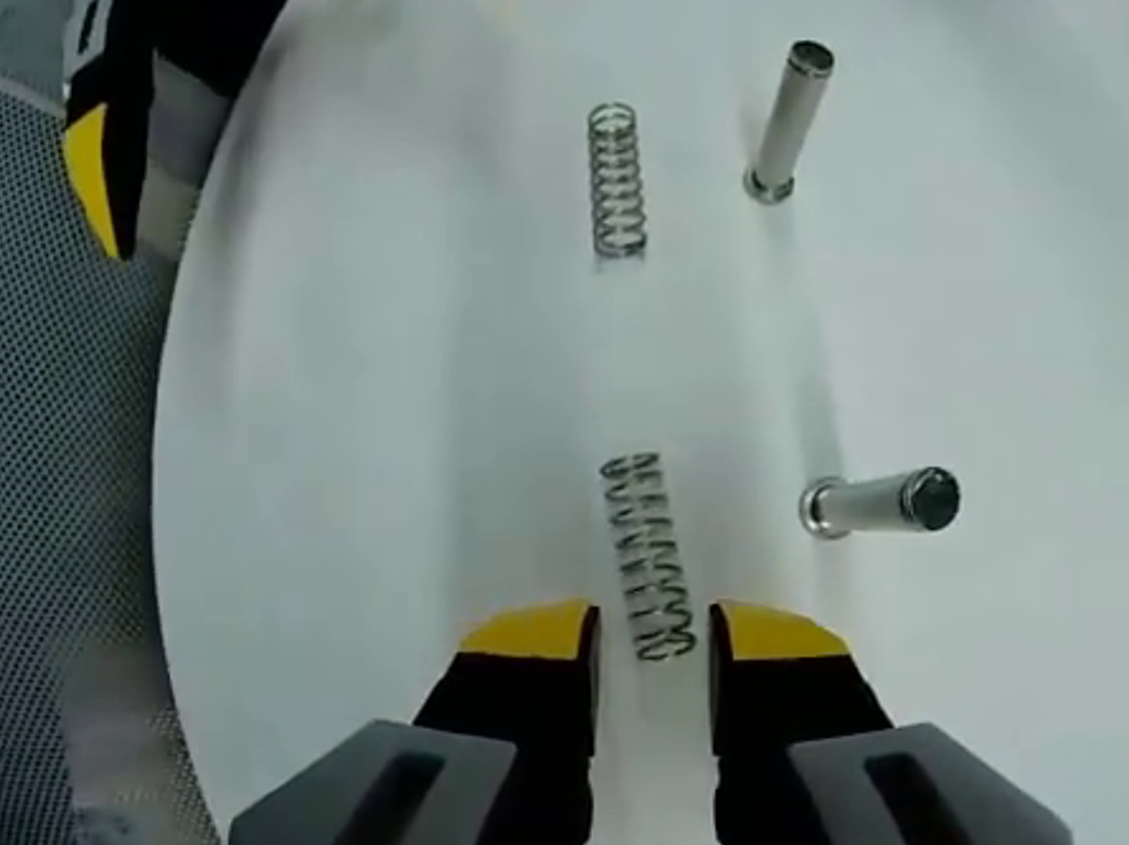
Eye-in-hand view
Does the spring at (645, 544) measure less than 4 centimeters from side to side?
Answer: yes
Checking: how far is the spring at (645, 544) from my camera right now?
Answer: Close to 0.131 meters.
